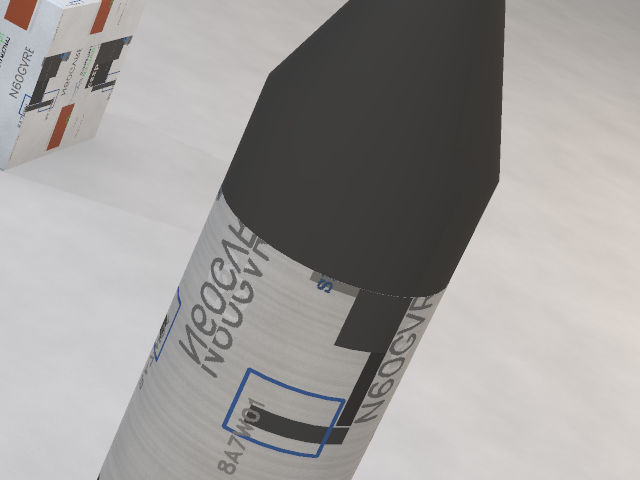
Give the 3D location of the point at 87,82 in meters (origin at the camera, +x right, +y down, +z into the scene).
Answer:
(-0.122, -0.083, 0.838)

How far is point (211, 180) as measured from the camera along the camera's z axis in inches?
35.52

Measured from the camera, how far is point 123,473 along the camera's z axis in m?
0.503

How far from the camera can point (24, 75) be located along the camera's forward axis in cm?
78.3

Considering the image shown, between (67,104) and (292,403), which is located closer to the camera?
(292,403)

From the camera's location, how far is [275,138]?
45.6 centimetres

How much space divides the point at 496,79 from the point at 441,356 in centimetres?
37.3

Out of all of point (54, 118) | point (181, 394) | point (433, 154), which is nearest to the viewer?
point (433, 154)

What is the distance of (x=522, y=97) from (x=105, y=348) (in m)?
0.734

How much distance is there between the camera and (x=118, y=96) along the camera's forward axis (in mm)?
961

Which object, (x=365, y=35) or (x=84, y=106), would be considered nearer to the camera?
(x=365, y=35)

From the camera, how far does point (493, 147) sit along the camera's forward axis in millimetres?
464

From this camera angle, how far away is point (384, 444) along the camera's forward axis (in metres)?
0.709

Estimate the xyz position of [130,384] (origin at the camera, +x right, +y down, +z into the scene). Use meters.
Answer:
(-0.079, 0.060, 0.666)

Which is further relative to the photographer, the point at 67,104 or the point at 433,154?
the point at 67,104

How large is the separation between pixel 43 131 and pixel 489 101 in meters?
0.409

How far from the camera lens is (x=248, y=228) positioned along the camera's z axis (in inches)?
18.25

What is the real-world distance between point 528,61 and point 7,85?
0.775 metres

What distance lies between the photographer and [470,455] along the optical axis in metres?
0.733

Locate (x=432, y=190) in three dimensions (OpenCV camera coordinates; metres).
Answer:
(0.032, -0.014, 0.448)

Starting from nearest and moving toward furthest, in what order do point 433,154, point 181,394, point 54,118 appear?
point 433,154 → point 181,394 → point 54,118

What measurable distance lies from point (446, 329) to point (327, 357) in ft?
1.276
